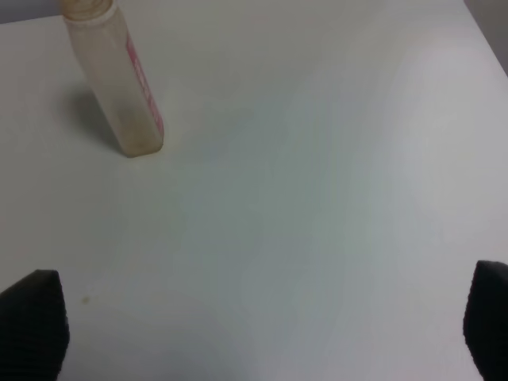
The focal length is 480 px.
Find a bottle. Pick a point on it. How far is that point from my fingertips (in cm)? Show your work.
Where the fingertips would meet: at (270, 316), depth ≈ 12.0 cm
Bottle: at (101, 41), depth ≈ 33.2 cm
Ahead = object depth - fingertip depth = 33.2 - 12.0 = 21.2 cm
Right of the fingertips ≈ -10.9 cm
Down from the fingertips ≈ -13.5 cm
Total distance = √(ahead² + right² + down²) = √(21.2² + (-10.9)² + (-13.5)²) = 27.4 cm
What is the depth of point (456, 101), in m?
0.446
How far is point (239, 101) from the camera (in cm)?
46.9
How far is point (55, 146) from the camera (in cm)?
45.1
